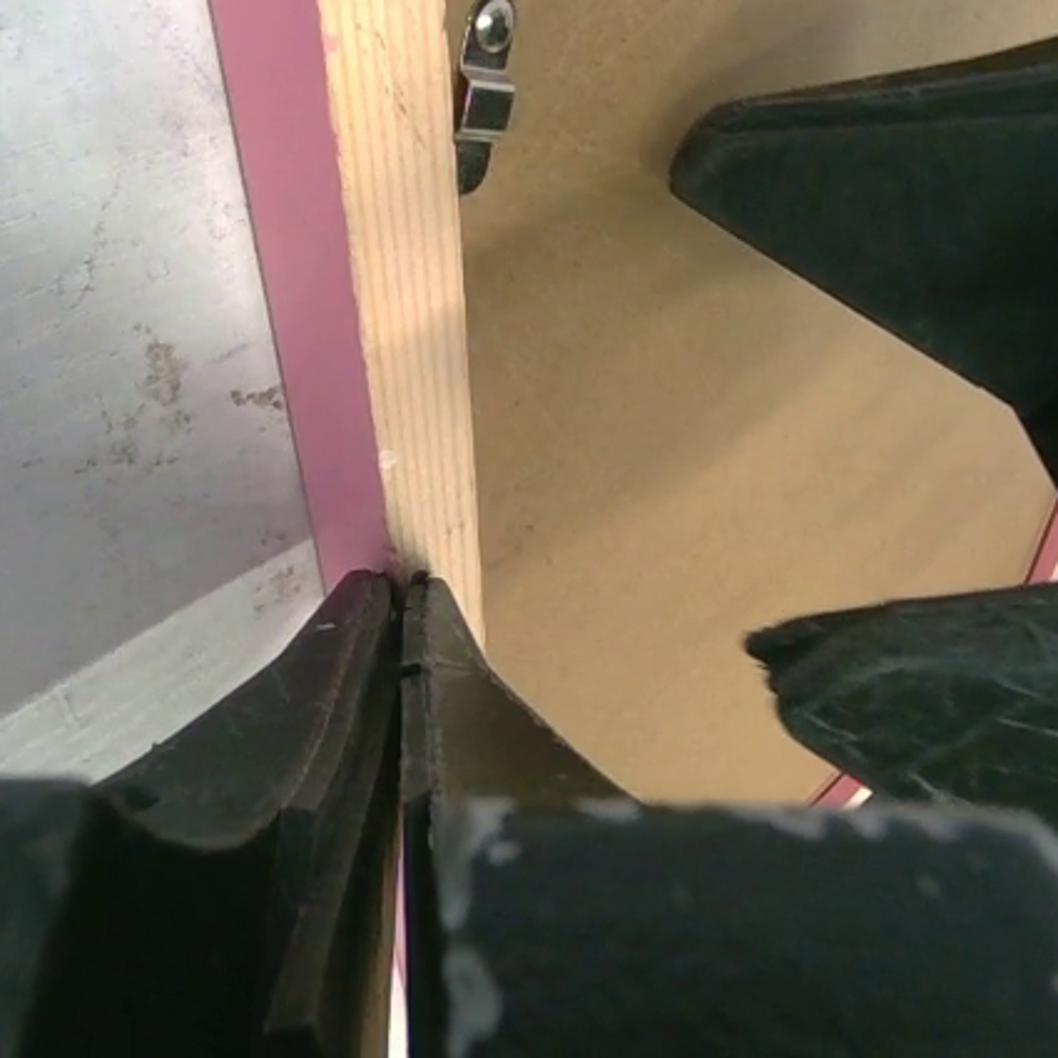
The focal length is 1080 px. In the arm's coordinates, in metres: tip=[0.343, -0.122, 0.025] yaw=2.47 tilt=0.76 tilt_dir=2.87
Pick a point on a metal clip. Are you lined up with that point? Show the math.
Metal clip: pixel (484, 100)
Where the gripper would land if lowered vertically: (324, 535)
Gap right in the picture ≈ 0.021 m
Gap up in the picture ≈ 0.062 m
Picture right, in the arm's axes = (cos(yaw), sin(yaw)) = (cos(2.47), sin(2.47)) = (-0.783, 0.622)
Picture up, in the arm's axes = (-sin(yaw), cos(yaw)) = (-0.622, -0.783)
Move = gap right × picture right + gap up × picture up = 0.021 × (-0.783, 0.622) + 0.062 × (-0.622, -0.783) = (-0.055, -0.035) m
Goal = tip + move = (0.343, -0.122) + (-0.055, -0.035) = (0.288, -0.157) m
Distance to move = √((-0.055)² + (-0.035)²) = 0.065 m
Lined up (within 0.02 m)? 0.065 ≥ 0.02, so no
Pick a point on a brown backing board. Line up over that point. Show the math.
Brown backing board: pixel (748, 471)
Where the gripper would land if lowered vertically: (324, 535)
Gap right in the picture ≈ 0.102 m
Gap up in the picture ≈ -0.030 m, after correcting for the viewing angle (in raw pixels, the point is above the landing spot)
Picture right, in the arm's axes = (cos(yaw), sin(yaw)) = (cos(2.47), sin(2.47)) = (-0.783, 0.622)
Picture up, in the arm's axes = (-sin(yaw), cos(yaw)) = (-0.622, -0.783)
Move = gap right × picture right + gap up × picture up = 0.102 × (-0.783, 0.622) + (-0.030) × (-0.622, -0.783) = (-0.061, 0.087) m
Goal = tip + move = (0.343, -0.122) + (-0.061, 0.087) = (0.282, -0.035) m
Distance to move = √((-0.061)² + 0.087²) = 0.106 m
Lined up already (within 0.02 m)? 0.106 ≥ 0.02, so no
